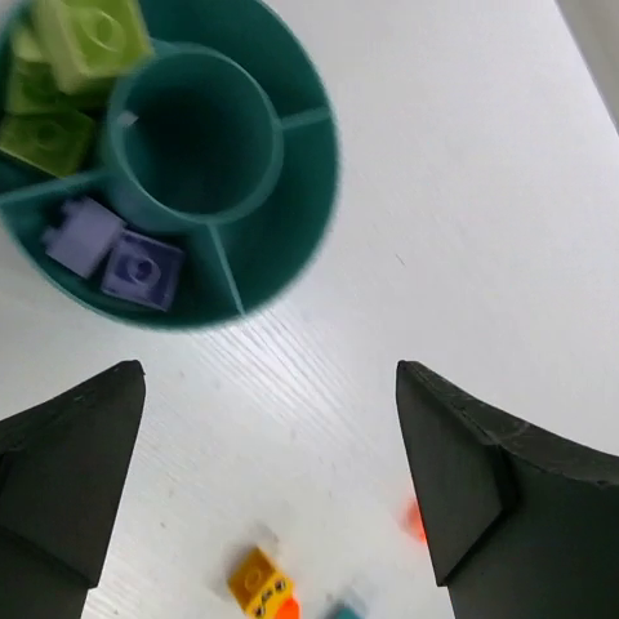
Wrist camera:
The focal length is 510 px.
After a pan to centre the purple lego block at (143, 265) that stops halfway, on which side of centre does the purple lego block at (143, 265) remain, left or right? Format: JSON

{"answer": "left"}

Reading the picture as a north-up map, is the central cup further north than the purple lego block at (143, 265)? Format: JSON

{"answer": "yes"}

